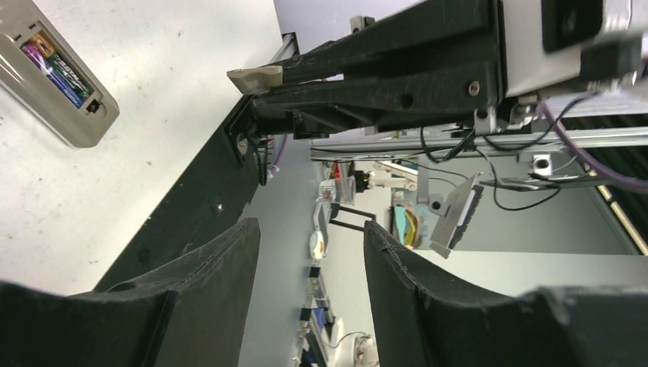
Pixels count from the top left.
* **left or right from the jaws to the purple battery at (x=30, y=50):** Left.
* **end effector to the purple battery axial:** 102 millimeters.
